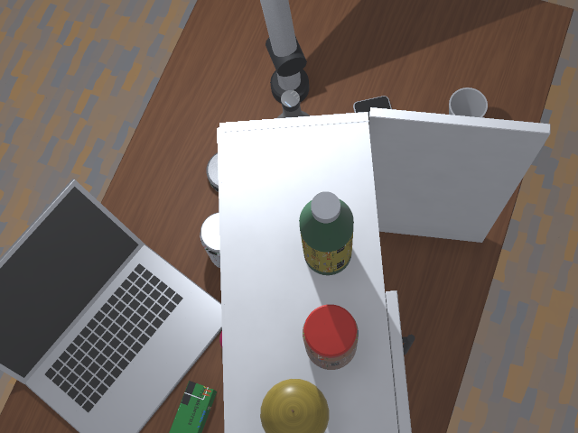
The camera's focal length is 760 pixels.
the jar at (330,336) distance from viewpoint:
0.80 m
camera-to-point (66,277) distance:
1.36 m
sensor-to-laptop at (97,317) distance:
1.41 m
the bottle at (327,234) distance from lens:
0.79 m
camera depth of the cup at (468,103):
1.47 m
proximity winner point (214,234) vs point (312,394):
Point (312,394)
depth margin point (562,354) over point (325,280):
1.05 m
